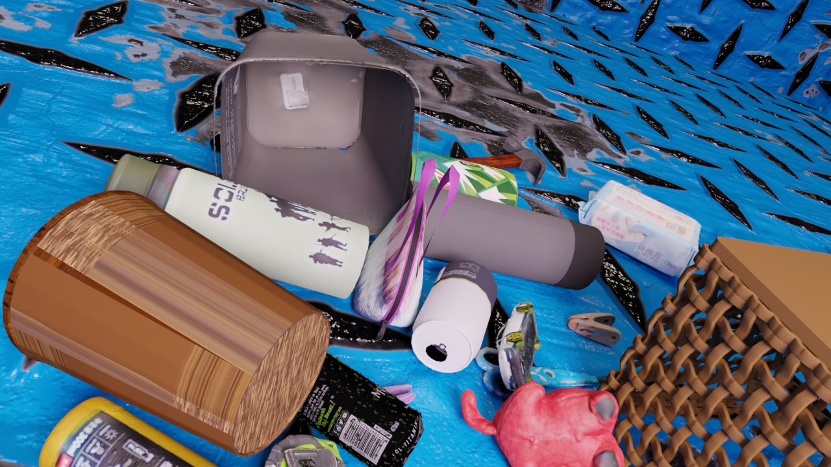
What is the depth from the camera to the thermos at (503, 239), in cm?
70.8
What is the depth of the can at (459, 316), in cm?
57.6
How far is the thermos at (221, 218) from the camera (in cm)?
55.5
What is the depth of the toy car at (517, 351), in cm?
57.4
